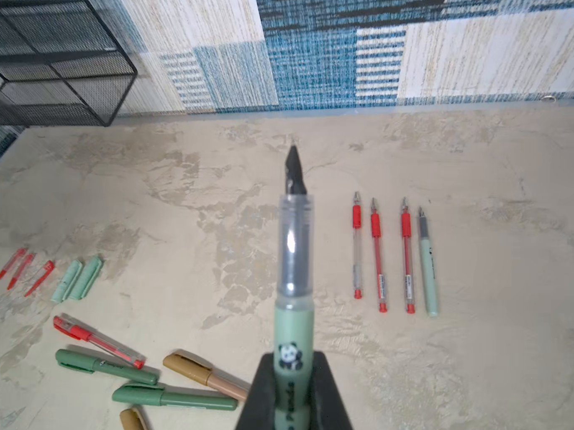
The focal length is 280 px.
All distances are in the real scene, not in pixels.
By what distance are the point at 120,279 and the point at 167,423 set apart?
0.19 meters

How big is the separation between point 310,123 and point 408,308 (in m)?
0.31

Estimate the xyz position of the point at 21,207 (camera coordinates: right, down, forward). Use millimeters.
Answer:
(-472, -14, 513)

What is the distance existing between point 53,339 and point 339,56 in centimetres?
54.7

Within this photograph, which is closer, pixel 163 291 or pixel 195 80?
pixel 163 291

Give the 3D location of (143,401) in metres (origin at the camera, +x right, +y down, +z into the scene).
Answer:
(-0.150, 0.182, 0.301)

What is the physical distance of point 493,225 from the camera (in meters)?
0.33

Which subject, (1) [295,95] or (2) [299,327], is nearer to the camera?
(2) [299,327]

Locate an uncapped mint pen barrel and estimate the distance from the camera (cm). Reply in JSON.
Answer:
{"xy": [293, 321], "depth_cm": 8.8}

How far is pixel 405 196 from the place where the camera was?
0.37 m

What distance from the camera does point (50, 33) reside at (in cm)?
49.8

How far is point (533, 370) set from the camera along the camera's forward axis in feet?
0.85

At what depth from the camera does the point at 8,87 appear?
1.917ft

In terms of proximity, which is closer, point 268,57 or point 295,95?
point 268,57

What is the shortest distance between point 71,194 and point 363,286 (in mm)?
513

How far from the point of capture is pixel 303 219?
89 mm

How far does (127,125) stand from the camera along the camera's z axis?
578 millimetres

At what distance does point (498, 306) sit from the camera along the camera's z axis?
0.29 meters
